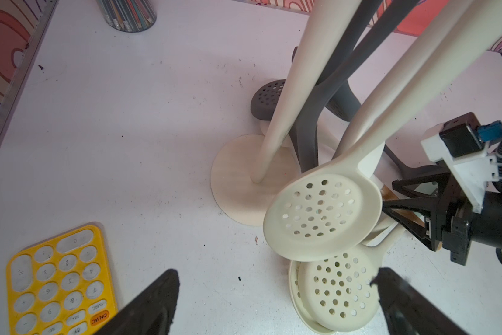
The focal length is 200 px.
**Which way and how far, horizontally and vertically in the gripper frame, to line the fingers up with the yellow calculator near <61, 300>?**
22.8cm to the left, 12.8cm down.

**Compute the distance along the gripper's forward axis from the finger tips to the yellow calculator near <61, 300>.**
7.0cm.

